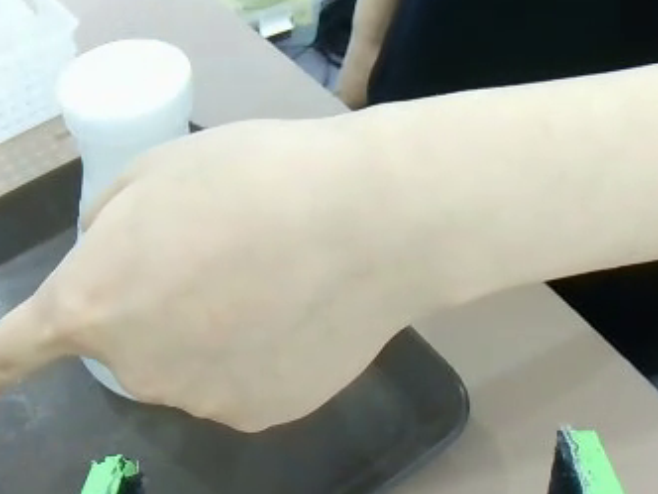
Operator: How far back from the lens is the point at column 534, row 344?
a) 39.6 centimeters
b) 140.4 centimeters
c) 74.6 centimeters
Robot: a
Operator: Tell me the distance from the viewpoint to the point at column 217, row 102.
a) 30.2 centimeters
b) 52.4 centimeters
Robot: b
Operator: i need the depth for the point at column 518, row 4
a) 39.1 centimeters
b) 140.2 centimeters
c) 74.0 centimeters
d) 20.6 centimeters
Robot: a
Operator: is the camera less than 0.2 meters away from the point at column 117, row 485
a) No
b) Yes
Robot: b
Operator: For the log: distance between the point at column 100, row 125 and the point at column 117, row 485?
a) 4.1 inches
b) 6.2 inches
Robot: b
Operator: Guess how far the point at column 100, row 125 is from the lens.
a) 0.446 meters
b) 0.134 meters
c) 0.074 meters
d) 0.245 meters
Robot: d
